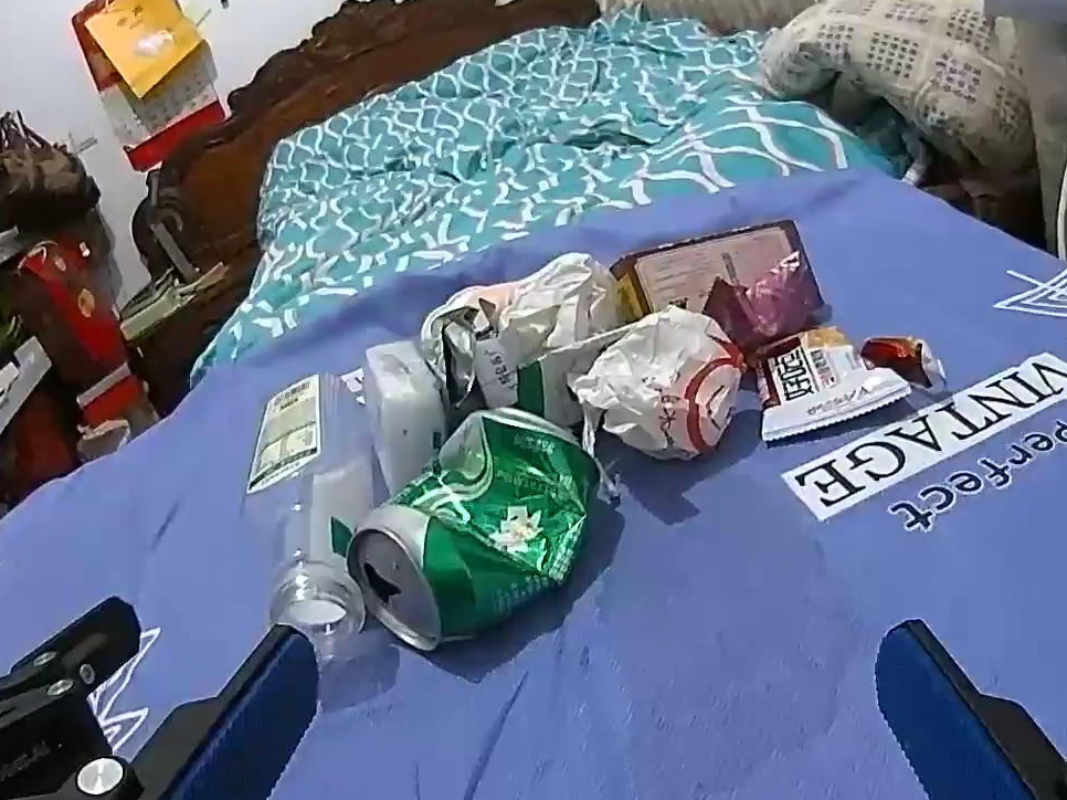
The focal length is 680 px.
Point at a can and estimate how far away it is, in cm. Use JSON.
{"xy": [488, 528], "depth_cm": 25.4}
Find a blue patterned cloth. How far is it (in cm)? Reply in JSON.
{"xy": [556, 124], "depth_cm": 130.8}
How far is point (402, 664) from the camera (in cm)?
26.0
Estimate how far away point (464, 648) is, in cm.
26.0
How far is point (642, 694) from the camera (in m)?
0.220
